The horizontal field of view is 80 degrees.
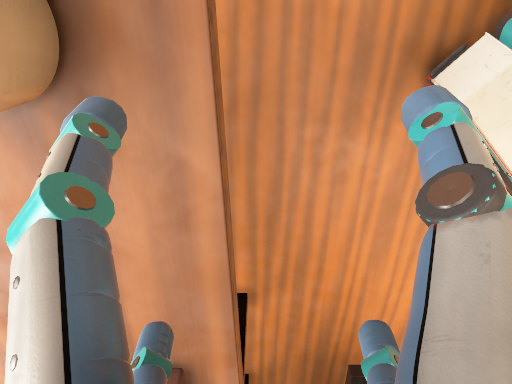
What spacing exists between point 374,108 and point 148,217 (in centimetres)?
57.0

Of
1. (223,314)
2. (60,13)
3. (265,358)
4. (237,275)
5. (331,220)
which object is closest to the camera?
(60,13)

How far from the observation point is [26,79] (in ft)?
0.559

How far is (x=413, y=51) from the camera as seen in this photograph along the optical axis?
1.996 ft

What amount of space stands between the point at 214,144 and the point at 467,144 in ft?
0.568

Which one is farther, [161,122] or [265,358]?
[265,358]

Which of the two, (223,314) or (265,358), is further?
(265,358)

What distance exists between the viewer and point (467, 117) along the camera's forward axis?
7.6 centimetres

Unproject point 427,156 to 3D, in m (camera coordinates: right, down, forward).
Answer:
(0.041, -0.008, 0.073)

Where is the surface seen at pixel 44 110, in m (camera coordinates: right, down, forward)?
(-0.145, -0.056, 0.211)

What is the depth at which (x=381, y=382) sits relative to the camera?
0.113 metres

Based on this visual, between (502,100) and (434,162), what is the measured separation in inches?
24.06

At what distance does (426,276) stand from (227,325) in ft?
0.946

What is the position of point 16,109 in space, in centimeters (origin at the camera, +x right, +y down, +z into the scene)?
(-16.4, -5.6, 21.1)

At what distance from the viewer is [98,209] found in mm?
63

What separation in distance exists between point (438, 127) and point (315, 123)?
62.1 centimetres

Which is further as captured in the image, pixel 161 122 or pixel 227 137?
pixel 227 137

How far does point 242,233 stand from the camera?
0.814m

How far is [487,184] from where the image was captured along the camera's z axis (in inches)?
2.14

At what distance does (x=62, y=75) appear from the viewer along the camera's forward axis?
7.88 inches

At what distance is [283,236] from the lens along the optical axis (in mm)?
817

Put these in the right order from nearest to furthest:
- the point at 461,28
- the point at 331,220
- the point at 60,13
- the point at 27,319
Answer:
the point at 27,319, the point at 60,13, the point at 461,28, the point at 331,220

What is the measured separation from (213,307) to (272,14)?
535mm
